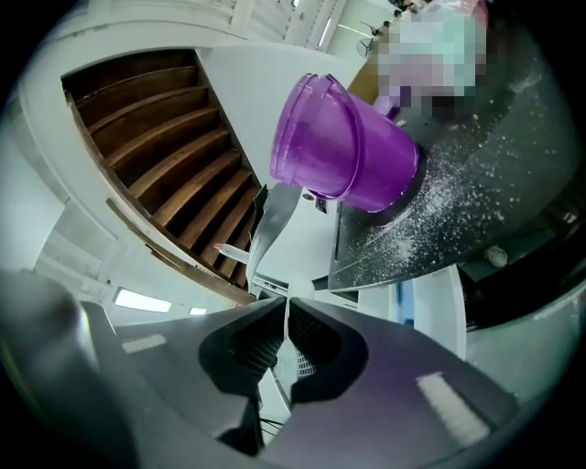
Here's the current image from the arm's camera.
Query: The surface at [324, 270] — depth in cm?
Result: 48
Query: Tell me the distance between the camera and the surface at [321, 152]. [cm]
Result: 13
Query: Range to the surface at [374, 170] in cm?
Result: 13
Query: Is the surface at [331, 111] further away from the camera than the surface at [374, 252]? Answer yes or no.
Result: No.
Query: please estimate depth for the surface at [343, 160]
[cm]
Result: 13
